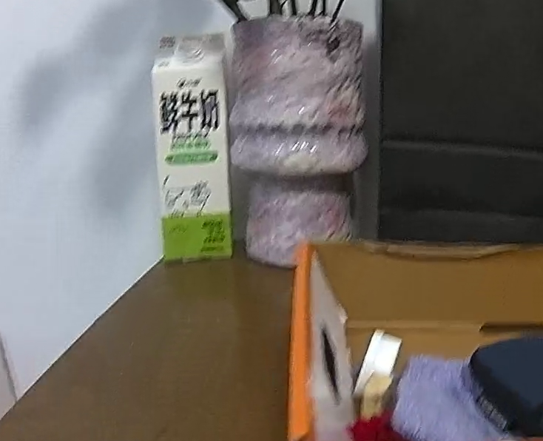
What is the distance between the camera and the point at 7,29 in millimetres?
667

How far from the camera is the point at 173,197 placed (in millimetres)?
562

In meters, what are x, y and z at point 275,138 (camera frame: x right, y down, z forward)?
(0.003, -0.075, 0.503)

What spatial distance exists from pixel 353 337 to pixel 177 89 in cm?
30.3

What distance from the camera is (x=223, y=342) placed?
39.7 cm

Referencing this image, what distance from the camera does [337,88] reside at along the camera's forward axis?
1.628 ft

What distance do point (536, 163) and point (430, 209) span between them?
0.110m

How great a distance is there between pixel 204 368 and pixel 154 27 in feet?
1.435

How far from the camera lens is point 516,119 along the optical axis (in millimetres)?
468

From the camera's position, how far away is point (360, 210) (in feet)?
1.948

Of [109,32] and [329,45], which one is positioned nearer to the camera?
[329,45]

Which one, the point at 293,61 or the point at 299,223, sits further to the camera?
the point at 299,223

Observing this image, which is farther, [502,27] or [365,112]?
[365,112]

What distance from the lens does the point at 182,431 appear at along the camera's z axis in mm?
294

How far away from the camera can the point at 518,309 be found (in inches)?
15.24

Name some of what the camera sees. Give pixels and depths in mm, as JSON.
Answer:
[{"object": "lilac cloth", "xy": [430, 401], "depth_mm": 278}, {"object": "brown table", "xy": [171, 349], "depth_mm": 390}, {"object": "milk carton", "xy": [194, 149], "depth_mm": 552}, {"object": "navy case", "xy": [541, 382], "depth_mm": 261}, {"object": "black paper bag", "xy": [512, 90], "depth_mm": 463}, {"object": "small round tin", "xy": [379, 353], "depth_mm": 299}]

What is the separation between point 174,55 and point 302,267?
316 millimetres

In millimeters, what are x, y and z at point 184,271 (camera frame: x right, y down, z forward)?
(-87, 49, 548)
